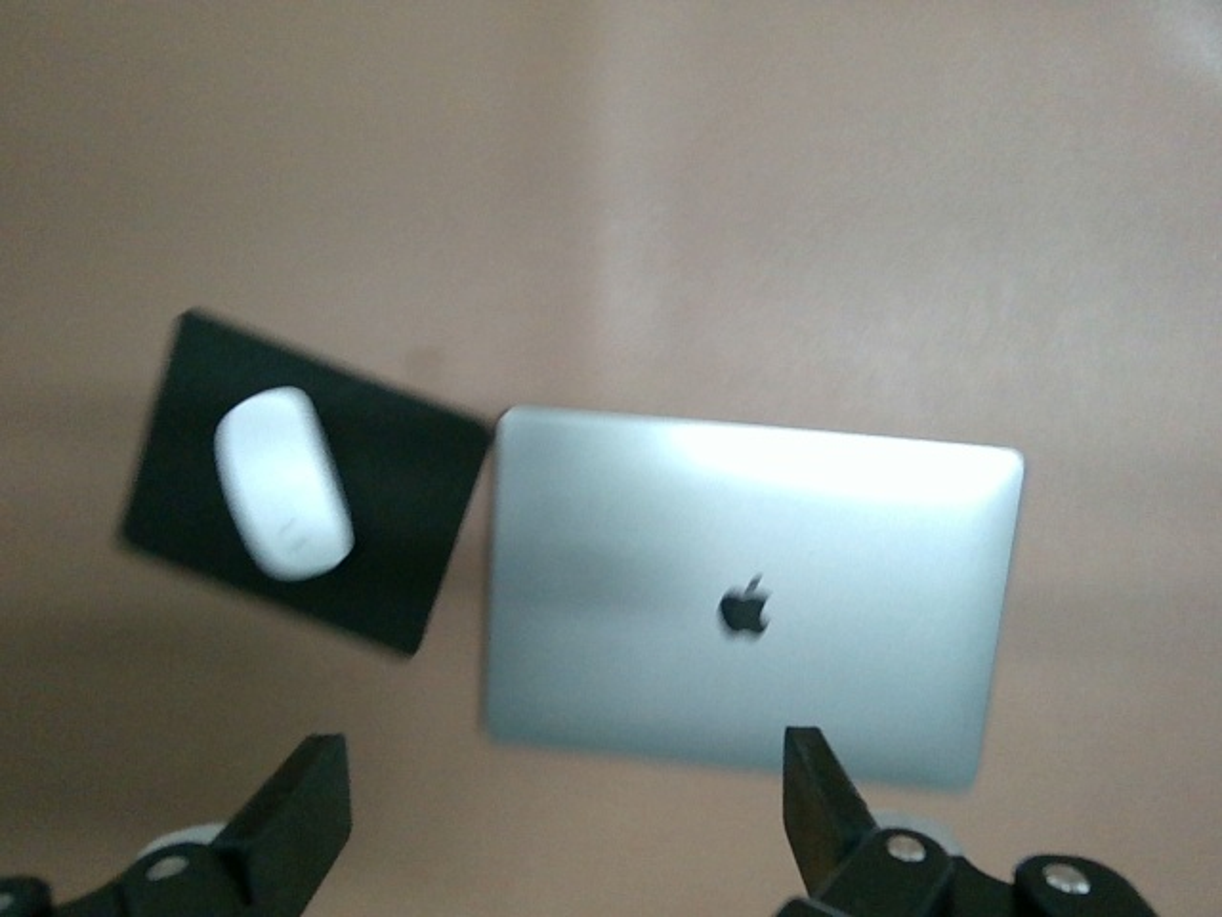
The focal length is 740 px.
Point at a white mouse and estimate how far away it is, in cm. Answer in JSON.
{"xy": [283, 480], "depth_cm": 43.2}
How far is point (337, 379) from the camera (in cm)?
44.3
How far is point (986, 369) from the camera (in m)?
0.421
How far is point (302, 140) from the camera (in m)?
0.428
